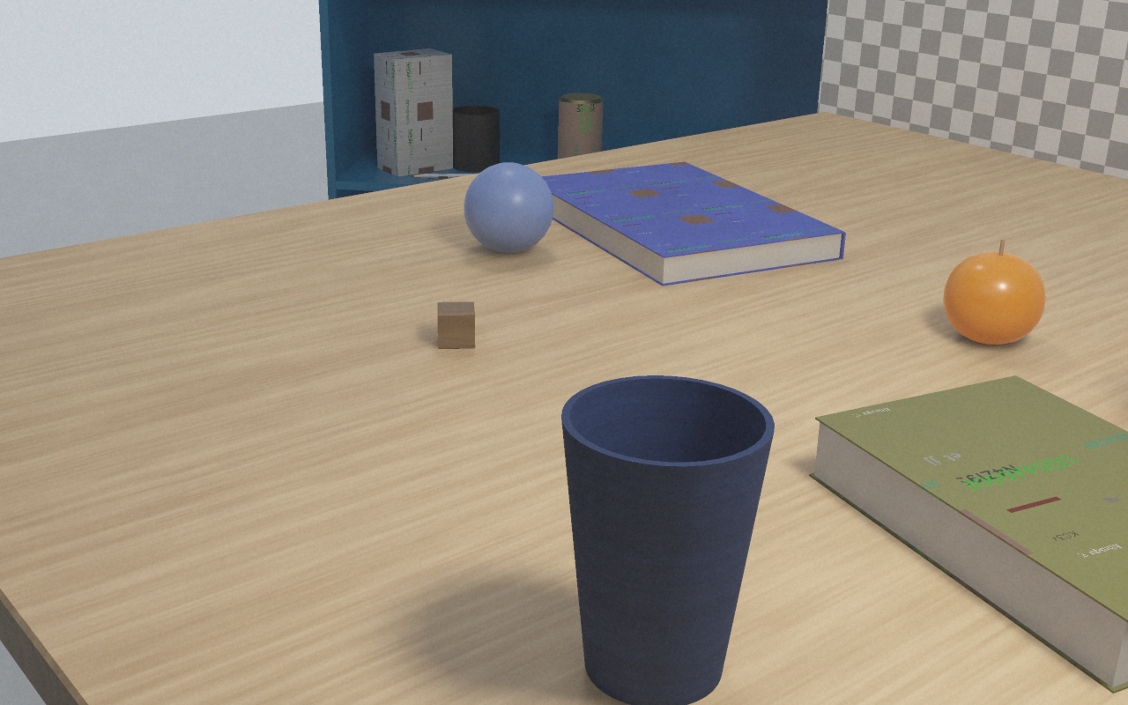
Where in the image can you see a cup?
(661, 528)

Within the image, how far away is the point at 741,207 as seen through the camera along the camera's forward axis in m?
1.020

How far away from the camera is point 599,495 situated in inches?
17.37

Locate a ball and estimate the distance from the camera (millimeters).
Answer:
[508,207], 928 millimeters

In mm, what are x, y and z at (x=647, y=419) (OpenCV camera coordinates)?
(32, 25, 495)

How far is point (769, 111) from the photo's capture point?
6.721ft

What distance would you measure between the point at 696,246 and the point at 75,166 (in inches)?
158.22

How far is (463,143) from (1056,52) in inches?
38.08

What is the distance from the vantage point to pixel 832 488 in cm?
63.3

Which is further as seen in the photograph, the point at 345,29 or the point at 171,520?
the point at 345,29

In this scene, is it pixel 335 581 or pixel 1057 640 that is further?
pixel 335 581

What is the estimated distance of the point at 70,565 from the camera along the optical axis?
55.6cm

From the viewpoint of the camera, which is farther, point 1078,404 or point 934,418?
point 1078,404

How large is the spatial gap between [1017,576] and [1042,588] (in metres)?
0.014

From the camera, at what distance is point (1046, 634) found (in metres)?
0.518

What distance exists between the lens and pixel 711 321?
846 mm

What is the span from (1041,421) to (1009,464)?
56 mm

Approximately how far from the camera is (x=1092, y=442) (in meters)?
0.615

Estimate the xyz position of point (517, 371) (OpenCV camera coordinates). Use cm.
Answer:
(-2.7, 1.1, 76.2)
